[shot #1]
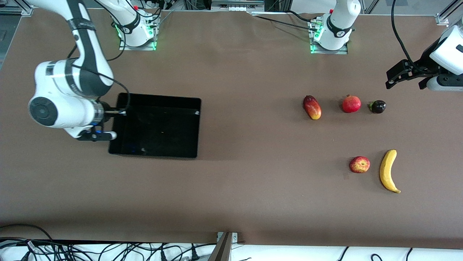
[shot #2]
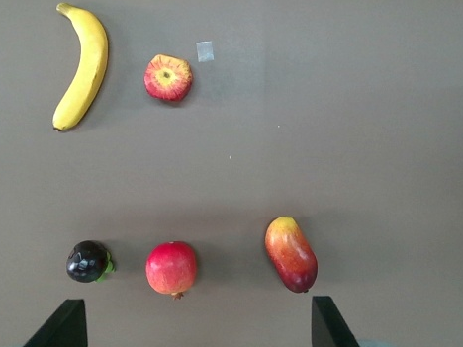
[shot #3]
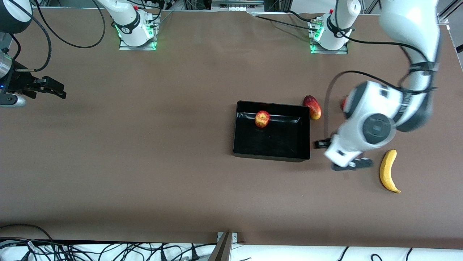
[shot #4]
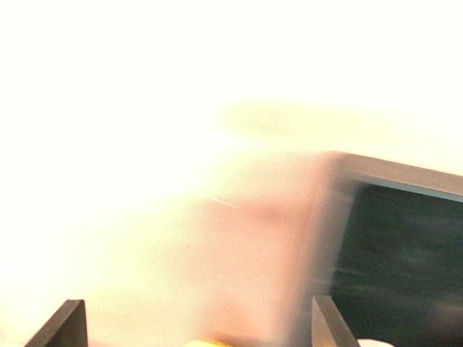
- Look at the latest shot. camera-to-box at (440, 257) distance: 34.1 cm
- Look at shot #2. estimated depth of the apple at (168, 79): 53.5 cm
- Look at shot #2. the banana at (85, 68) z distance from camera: 55.6 cm
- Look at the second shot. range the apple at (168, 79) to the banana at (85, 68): 13.0 cm
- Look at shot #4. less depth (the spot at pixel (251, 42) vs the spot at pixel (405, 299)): the spot at pixel (251, 42)
